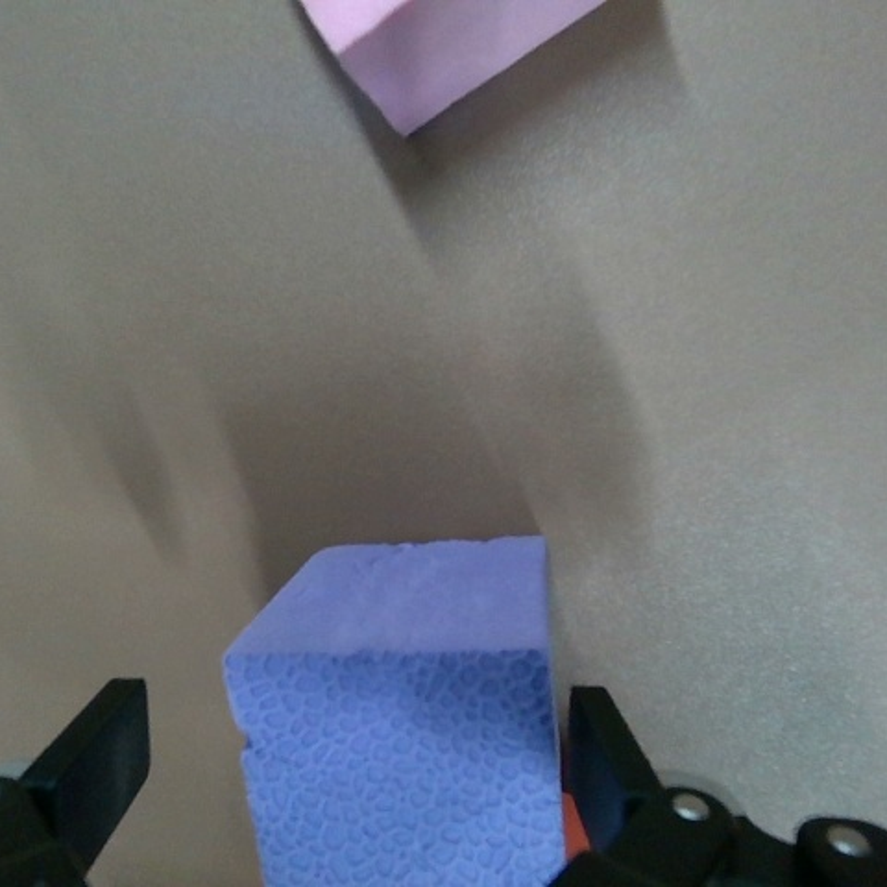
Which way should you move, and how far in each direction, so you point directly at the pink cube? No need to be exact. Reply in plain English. The offset is 1 inch to the right and 5 inches up.
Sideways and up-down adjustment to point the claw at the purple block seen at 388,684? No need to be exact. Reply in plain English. Roughly 0 inches to the right and 1 inch up.
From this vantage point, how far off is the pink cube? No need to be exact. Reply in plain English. It's about 5 inches away.
